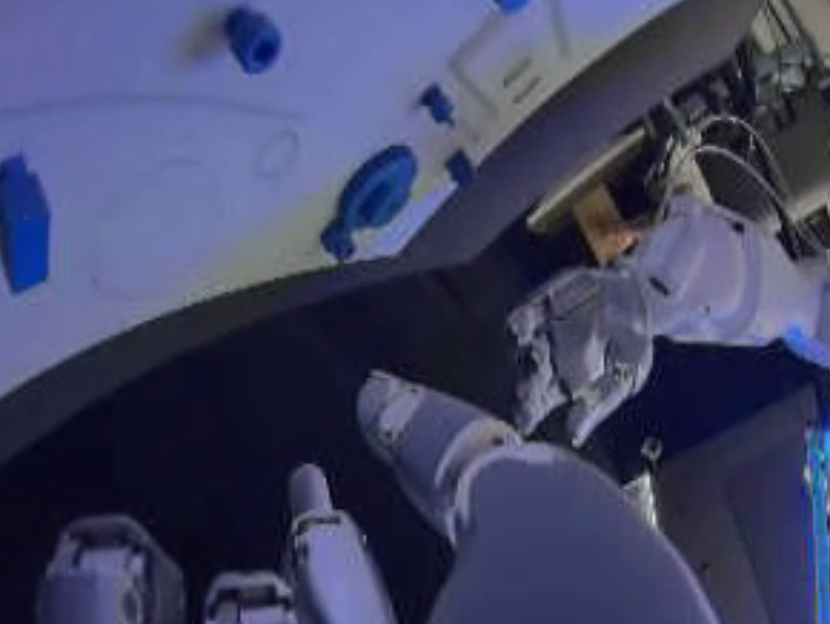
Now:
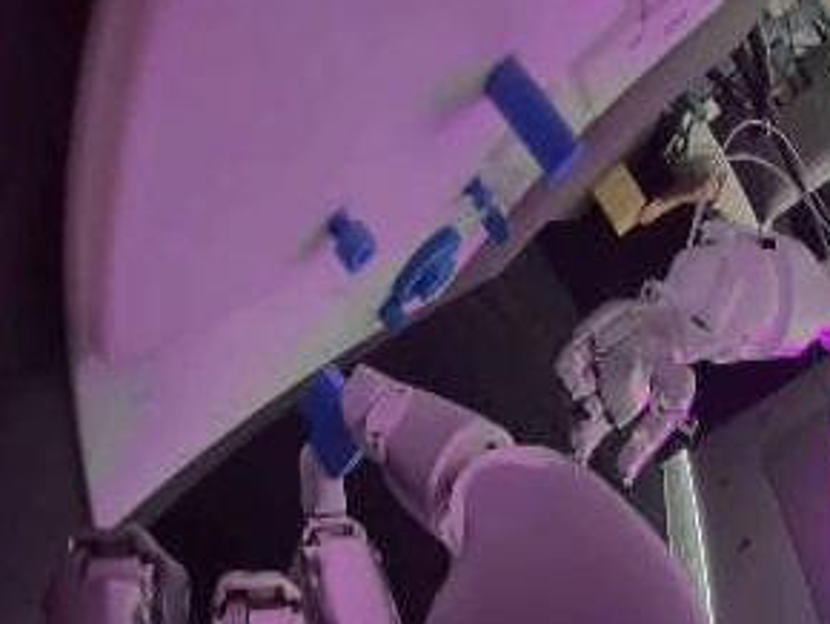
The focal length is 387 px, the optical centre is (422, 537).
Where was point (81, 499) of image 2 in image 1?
out of view
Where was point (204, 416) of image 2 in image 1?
[96, 287]
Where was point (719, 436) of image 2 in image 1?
[679, 463]
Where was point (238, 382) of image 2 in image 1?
[139, 254]
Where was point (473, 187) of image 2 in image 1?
[431, 96]
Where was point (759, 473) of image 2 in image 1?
[720, 501]
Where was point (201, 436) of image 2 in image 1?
[96, 319]
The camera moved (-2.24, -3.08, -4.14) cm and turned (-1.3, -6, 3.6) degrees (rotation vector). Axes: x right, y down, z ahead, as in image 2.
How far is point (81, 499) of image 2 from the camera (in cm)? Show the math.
Match in image 1: out of view, so can't triangulate
Depth by eye ~ 11.6 cm
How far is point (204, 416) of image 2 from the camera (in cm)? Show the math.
Match in image 1: (96, 287)
Lens distortion: too large to triangulate
Depth by eye ~ 16.7 cm
